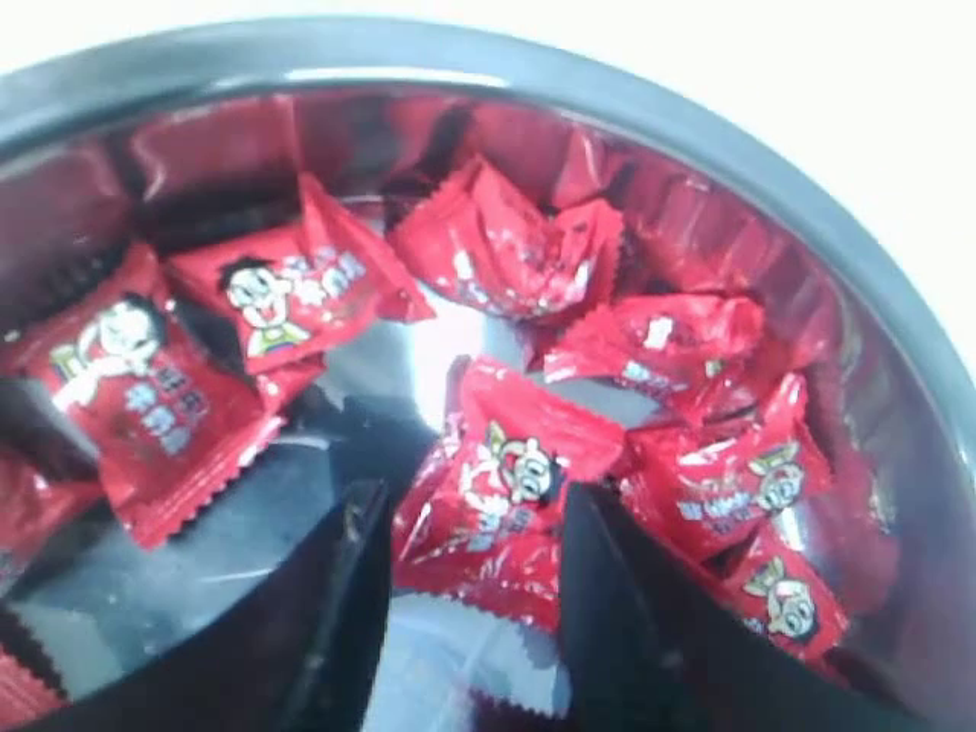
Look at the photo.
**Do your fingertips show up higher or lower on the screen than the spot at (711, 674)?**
The fingertips are higher in the 2D image.

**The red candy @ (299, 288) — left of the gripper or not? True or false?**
True

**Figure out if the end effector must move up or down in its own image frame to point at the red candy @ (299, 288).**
Should be up.

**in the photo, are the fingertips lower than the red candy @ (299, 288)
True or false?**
True.

